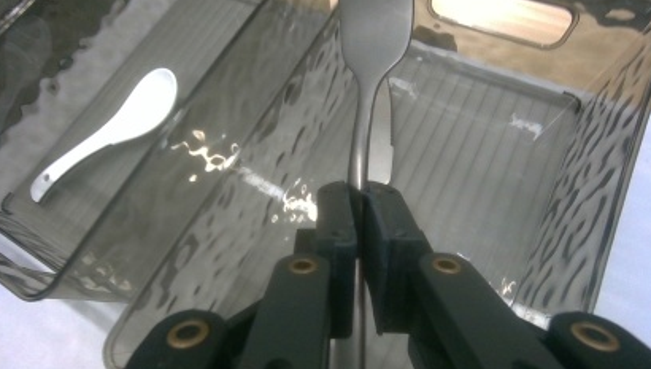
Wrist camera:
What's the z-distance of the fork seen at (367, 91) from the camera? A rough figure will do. I'd estimate 89 mm.
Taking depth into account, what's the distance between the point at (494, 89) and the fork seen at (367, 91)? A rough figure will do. It comes to 193 mm.
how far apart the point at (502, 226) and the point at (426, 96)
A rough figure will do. Approximately 103 mm.
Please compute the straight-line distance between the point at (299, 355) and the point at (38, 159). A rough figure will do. approx 314 mm
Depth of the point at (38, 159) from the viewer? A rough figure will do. About 266 mm from the camera.
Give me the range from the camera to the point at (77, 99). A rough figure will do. About 273 mm.
